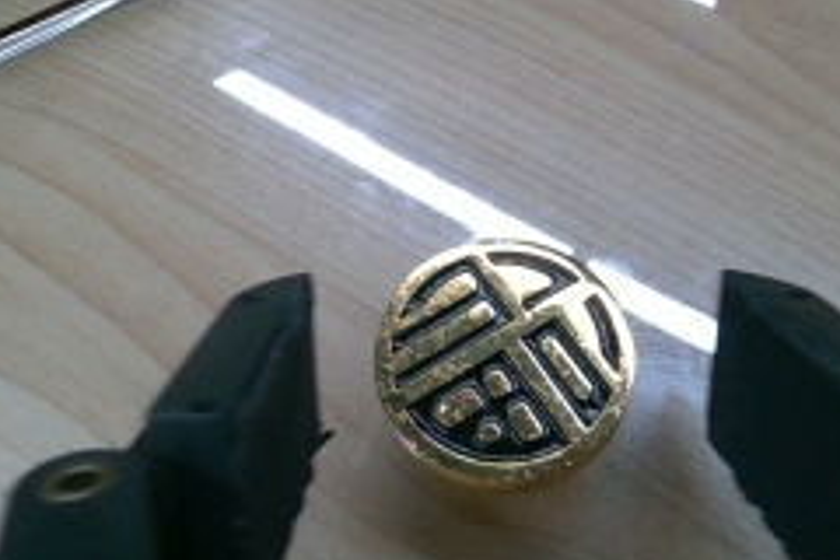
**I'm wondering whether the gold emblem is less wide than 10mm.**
no

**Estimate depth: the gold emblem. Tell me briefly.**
97mm or so.

